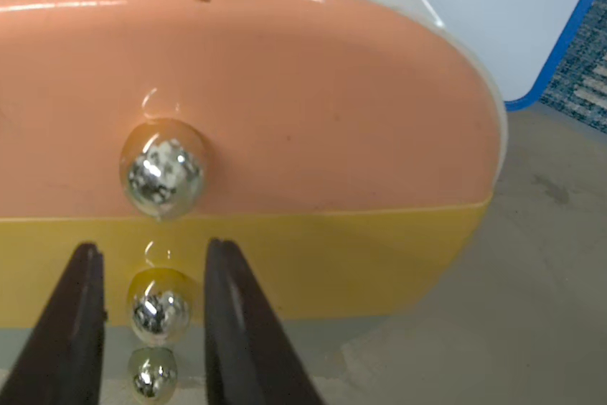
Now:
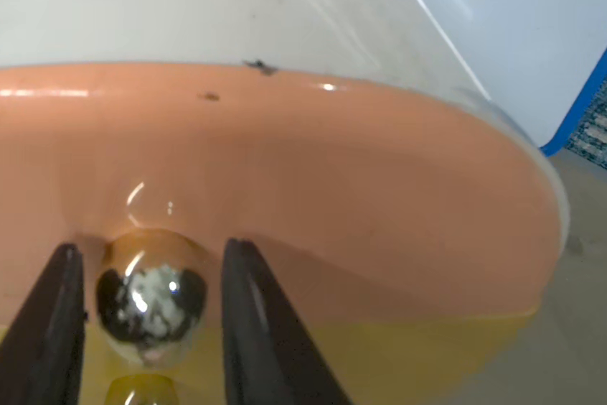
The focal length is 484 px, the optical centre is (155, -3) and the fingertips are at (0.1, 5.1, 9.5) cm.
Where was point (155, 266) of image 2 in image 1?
[166, 140]
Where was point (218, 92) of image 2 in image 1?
out of view
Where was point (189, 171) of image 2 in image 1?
[190, 62]
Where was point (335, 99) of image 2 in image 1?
[299, 2]
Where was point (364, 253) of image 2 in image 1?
[333, 143]
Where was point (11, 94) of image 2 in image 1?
[52, 13]
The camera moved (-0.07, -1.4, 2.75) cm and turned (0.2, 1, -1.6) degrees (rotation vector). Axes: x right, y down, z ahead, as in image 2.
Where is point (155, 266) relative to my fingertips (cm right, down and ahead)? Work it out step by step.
Same point in image 1: (166, 140)
Lens distortion: small
Without the rotation = (166, 140) rotated by (-0.2, -1, 1.6) degrees = (154, 142)
Shift in y = 142 - 266 = -124 px
Pixels from centre = 142 - (-3) = 145 px
Depth = (focal length × move down - pixels from centre × move ahead) / shift = (484 × (-1.4) - 145 × 2.75) / (-124) = (-677.6 - 398.75) / (-124) = -1076.35 / (-124) = 8.7 cm
Right of the camera ≈ 0.0 cm
Down from the camera ≈ 4.5 cm
Offset = (right, down, depth) - fingertips = (0.0, 4.5, 8.7) - (0.1, 5.1, 9.5) = (-0.1, -0.6, -0.8) cm
Would the fingertips close on that exact spot? yes
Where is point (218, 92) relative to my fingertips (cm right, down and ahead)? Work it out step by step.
Same point in image 1: out of view, so can't triangulate
Depth ≈ 9.0 cm
Right of the camera ≈ 1.2 cm
Down from the camera ≈ 1.6 cm
Offset = (right, down, depth) - fingertips = (1.2, 1.6, 9.0) - (0.1, 5.1, 9.5) = (1.1, -3.5, -0.5) cm
Would the fingertips close on that exact spot? no
